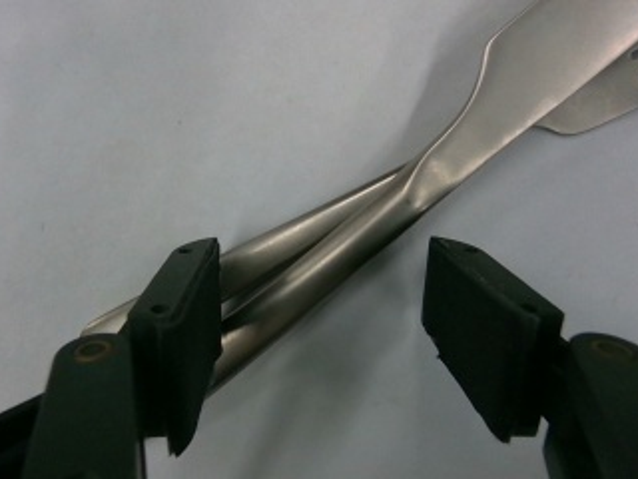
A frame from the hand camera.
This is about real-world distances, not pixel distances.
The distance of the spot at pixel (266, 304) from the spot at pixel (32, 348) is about sixty-eight millimetres.
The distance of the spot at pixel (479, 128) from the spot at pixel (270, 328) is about sixty-eight millimetres.
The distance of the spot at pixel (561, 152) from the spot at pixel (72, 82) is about one hundred twenty-eight millimetres.
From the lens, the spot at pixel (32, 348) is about one hundred fourteen millimetres away.
